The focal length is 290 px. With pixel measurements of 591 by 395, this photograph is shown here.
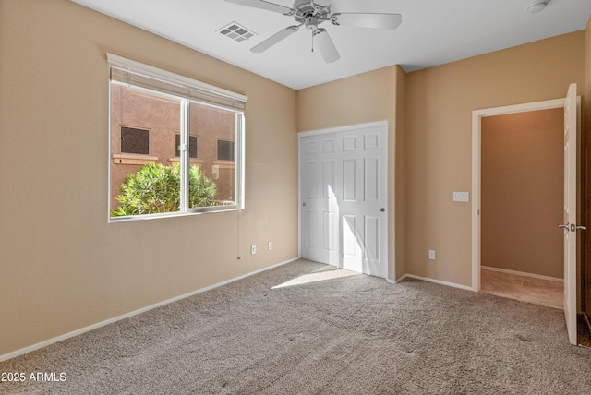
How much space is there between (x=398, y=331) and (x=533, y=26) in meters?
3.11

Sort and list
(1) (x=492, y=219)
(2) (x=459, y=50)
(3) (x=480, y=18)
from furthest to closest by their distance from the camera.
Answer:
(1) (x=492, y=219)
(2) (x=459, y=50)
(3) (x=480, y=18)

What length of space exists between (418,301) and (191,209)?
2741 millimetres

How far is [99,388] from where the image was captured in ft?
5.97

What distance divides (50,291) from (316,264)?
319 cm

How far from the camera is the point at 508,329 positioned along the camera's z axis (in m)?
2.51

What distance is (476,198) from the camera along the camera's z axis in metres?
3.37

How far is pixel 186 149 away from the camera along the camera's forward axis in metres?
3.28

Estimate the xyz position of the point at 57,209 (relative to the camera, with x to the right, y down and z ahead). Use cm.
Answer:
(-194, 10, 235)

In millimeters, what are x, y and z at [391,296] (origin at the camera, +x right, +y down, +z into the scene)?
(1085, 1127, 3270)

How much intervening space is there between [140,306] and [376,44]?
3.66m

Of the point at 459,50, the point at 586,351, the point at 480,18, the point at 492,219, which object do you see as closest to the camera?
the point at 586,351

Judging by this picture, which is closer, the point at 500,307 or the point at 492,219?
the point at 500,307

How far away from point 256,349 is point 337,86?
3.56 m

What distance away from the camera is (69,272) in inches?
94.8

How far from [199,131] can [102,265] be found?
1.74 meters

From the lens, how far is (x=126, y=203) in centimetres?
285

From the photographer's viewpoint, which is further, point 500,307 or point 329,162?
point 329,162

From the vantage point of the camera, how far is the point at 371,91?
3848mm

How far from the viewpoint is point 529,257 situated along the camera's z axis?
3926mm

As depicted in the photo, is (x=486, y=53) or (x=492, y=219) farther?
(x=492, y=219)

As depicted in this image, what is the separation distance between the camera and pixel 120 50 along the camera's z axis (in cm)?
270

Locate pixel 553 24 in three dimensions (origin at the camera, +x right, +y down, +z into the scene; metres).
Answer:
(2.41, -1.62, 2.69)
